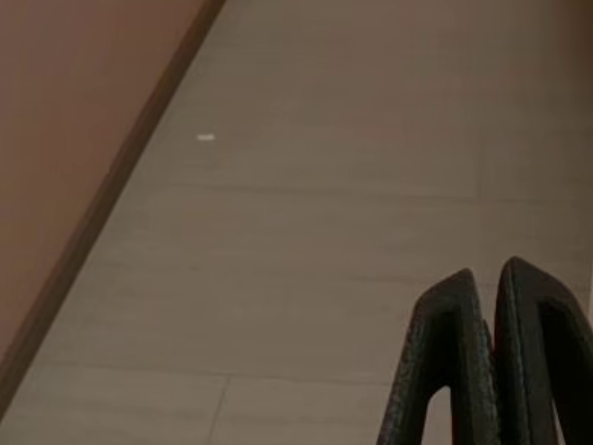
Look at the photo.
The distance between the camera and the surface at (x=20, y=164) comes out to 1.26 m.
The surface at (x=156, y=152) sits 1.69 m from the camera.
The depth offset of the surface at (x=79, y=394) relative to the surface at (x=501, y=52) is -0.66 m.
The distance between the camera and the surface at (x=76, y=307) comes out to 1.38 m.
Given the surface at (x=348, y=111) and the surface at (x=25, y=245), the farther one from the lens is the surface at (x=348, y=111).
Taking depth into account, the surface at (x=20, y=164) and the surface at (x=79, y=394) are 0.29 m apart.
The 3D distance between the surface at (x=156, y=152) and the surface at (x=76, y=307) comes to 0.39 m.
